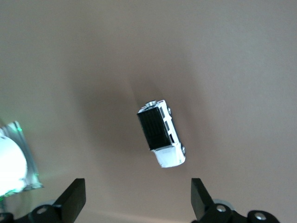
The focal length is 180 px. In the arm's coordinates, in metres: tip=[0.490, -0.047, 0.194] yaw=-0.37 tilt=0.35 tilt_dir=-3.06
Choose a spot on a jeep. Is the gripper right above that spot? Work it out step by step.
Jeep: pixel (161, 140)
Going straight down, the gripper lands at: (173, 127)
Gap right in the image ≈ -0.018 m
Gap up in the image ≈ -0.018 m
Image right, in the arm's axes = (cos(yaw), sin(yaw)) = (cos(-0.37), sin(-0.37)) = (0.932, -0.362)
Image up, in the arm's axes = (-sin(yaw), cos(yaw)) = (0.362, 0.932)
Move = gap right · image right + gap up · image up = -0.018 · (0.932, -0.362) + (-0.018) · (0.362, 0.932) = (-0.023, -0.010) m
Target = tip + move = (0.490, -0.047) + (-0.023, -0.010) = (0.467, -0.057) m
Length of the move = √((-0.023)² + (-0.010)²) = 0.025 m
Lined up (within 0.02 m)? 0.025 ≥ 0.02, so no
